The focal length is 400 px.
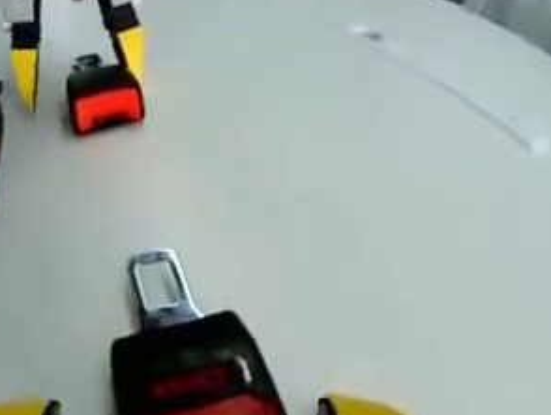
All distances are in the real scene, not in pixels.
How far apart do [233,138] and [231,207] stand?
6.7cm

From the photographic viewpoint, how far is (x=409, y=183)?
24.1 centimetres

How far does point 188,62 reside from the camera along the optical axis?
0.343 metres

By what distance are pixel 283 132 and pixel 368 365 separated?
0.543 ft

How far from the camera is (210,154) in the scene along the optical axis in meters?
0.236

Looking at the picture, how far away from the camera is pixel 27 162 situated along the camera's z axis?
0.213 meters

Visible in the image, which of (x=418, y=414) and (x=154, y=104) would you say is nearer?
(x=418, y=414)

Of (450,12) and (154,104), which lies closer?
(154,104)

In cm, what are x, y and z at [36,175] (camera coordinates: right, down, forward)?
(-14.1, -2.1, 20.5)

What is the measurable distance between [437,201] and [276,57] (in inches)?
8.70

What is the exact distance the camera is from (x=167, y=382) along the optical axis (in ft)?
0.315

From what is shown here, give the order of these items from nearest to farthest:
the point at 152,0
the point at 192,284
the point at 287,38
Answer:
1. the point at 192,284
2. the point at 287,38
3. the point at 152,0

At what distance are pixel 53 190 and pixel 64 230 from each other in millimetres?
35

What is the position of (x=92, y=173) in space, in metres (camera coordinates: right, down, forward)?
(-0.105, -0.021, 0.211)

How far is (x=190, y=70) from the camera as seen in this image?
330 mm

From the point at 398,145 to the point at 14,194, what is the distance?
0.830 feet

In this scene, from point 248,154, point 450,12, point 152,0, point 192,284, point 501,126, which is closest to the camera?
point 192,284

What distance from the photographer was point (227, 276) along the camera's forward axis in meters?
0.170

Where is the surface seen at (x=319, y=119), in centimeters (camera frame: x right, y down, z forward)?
(3.4, -6.4, 28.5)

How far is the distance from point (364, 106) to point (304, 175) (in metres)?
0.118

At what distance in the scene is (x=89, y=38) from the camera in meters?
0.394

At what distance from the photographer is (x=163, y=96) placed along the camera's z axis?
0.945 feet

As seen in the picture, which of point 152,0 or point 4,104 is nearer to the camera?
point 4,104
